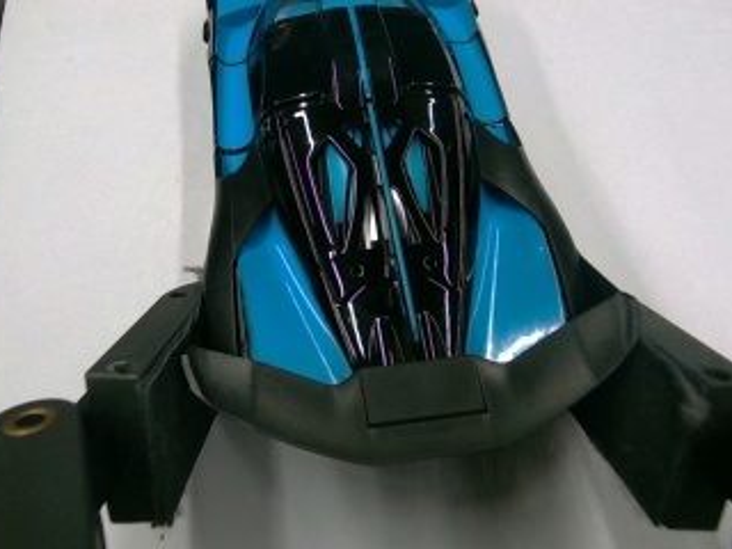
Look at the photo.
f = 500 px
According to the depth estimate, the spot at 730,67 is 5.8 inches from the camera.
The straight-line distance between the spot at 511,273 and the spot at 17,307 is 4.2 inches.
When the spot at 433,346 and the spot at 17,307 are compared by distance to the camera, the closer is the spot at 433,346.
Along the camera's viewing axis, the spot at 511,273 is 3.1 inches out.
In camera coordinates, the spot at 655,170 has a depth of 5.1 inches.
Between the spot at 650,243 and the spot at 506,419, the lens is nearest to the spot at 506,419.
